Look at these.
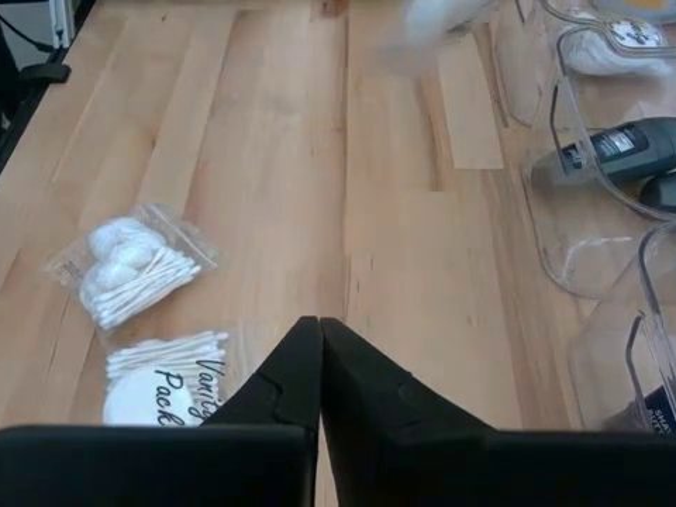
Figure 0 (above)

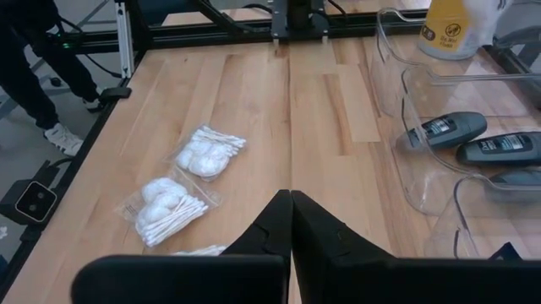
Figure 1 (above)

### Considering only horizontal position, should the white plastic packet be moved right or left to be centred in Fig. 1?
right

